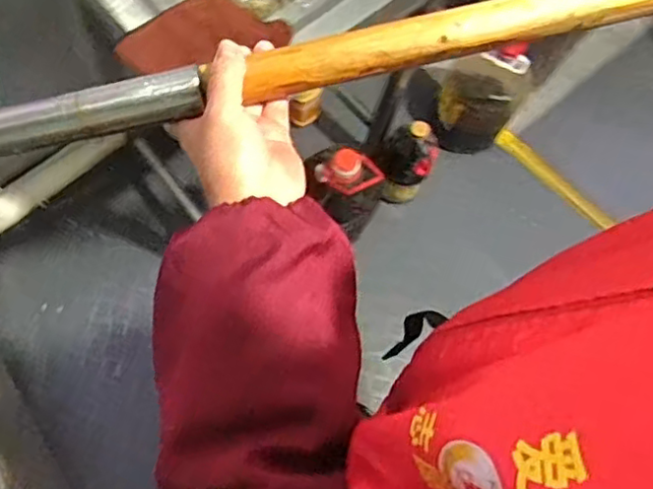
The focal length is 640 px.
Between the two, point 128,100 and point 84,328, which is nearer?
point 128,100

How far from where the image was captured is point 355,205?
1242 mm

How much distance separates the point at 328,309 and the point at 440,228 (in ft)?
3.81

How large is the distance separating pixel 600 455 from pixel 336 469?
0.479 feet

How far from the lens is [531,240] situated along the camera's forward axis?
1.51 meters

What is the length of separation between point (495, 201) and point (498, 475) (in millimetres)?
1343

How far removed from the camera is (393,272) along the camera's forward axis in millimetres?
1437

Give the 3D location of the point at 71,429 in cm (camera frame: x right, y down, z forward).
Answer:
(-50.0, 35.9, 125.5)

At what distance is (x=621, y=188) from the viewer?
1.66 meters

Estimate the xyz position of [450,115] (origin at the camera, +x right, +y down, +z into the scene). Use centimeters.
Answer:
(25.4, -27.5, 139.2)

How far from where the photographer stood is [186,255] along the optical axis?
14.08 inches

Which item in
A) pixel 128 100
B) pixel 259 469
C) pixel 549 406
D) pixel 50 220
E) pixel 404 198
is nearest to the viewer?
pixel 549 406

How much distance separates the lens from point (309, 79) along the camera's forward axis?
0.41 meters

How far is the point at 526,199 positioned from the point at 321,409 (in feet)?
4.21

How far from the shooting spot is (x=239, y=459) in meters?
0.32

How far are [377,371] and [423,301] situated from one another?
0.610ft

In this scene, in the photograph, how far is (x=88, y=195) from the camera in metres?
1.37

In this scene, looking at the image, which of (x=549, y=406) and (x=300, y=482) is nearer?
(x=549, y=406)

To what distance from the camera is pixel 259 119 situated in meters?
0.43

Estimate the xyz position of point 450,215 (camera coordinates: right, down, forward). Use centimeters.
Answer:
(26.4, -7.2, 149.6)

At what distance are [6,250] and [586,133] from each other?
1325mm

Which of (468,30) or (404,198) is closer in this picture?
(468,30)

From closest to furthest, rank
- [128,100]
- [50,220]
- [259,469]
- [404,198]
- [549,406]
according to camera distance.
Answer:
1. [549,406]
2. [259,469]
3. [128,100]
4. [50,220]
5. [404,198]
